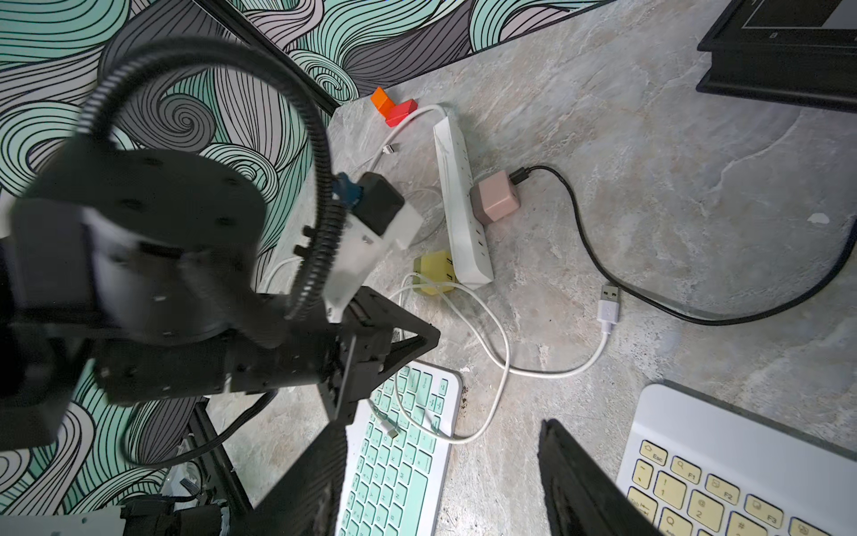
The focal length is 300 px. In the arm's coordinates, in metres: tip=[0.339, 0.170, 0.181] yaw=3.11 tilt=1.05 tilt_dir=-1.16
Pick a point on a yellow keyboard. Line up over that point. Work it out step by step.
Yellow keyboard: at (715, 475)
Going straight down, the gripper lands at: (580, 426)
Offset right in the picture ~ 0.072 m
Offset up in the picture ~ -0.023 m
Picture right, in the arm's axes = (cos(yaw), sin(yaw)) = (cos(3.11), sin(3.11)) = (-1.000, 0.032)
Picture up, in the arm's axes = (-sin(yaw), cos(yaw)) = (-0.032, -1.000)
Move = offset right * picture right + offset up * picture up = 0.072 * (-1.000, 0.032) + (-0.023) * (-0.032, -1.000) = (-0.071, 0.025) m
New position = tip + move = (0.339, 0.170) + (-0.071, 0.025) = (0.268, 0.195) m
Length of the move = sqrt((-0.071)**2 + 0.025**2) = 0.075 m
Lined up already (within 0.02 m)? 0.075 >= 0.02, so no
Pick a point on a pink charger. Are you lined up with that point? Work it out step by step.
Pink charger: at (495, 202)
Going straight down, the gripper lands at: (580, 426)
Offset right in the picture ~ -0.044 m
Offset up in the picture ~ 0.198 m
Picture right, in the arm's axes = (cos(yaw), sin(yaw)) = (cos(3.11), sin(3.11)) = (-1.000, 0.032)
Picture up, in the arm's axes = (-sin(yaw), cos(yaw)) = (-0.032, -1.000)
Move = offset right * picture right + offset up * picture up = -0.044 * (-1.000, 0.032) + 0.198 * (-0.032, -1.000) = (0.038, -0.199) m
New position = tip + move = (0.339, 0.170) + (0.038, -0.199) = (0.377, -0.029) m
Length of the move = sqrt(0.038**2 + (-0.199)**2) = 0.203 m
Lined up (within 0.02 m)? 0.203 >= 0.02, so no
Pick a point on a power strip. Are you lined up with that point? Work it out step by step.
Power strip: at (471, 261)
Going straight down, the gripper lands at: (580, 426)
Offset right in the picture ~ -0.071 m
Offset up in the picture ~ 0.138 m
Picture right, in the arm's axes = (cos(yaw), sin(yaw)) = (cos(3.11), sin(3.11)) = (-1.000, 0.032)
Picture up, in the arm's axes = (-sin(yaw), cos(yaw)) = (-0.032, -1.000)
Move = offset right * picture right + offset up * picture up = -0.071 * (-1.000, 0.032) + 0.138 * (-0.032, -1.000) = (0.067, -0.140) m
New position = tip + move = (0.339, 0.170) + (0.067, -0.140) = (0.406, 0.030) m
Length of the move = sqrt(0.067**2 + (-0.140)**2) = 0.155 m
Lined up (within 0.02 m)? 0.155 >= 0.02, so no
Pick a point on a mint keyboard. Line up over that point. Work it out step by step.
Mint keyboard: at (394, 470)
Going straight down, the gripper lands at: (580, 426)
Offset right in the picture ~ -0.187 m
Offset up in the picture ~ -0.043 m
Picture right, in the arm's axes = (cos(yaw), sin(yaw)) = (cos(3.11), sin(3.11)) = (-1.000, 0.032)
Picture up, in the arm's axes = (-sin(yaw), cos(yaw)) = (-0.032, -1.000)
Move = offset right * picture right + offset up * picture up = -0.187 * (-1.000, 0.032) + (-0.043) * (-0.032, -1.000) = (0.188, 0.037) m
New position = tip + move = (0.339, 0.170) + (0.188, 0.037) = (0.527, 0.207) m
Length of the move = sqrt(0.188**2 + 0.037**2) = 0.192 m
Lined up already (within 0.02 m)? 0.192 >= 0.02, so no
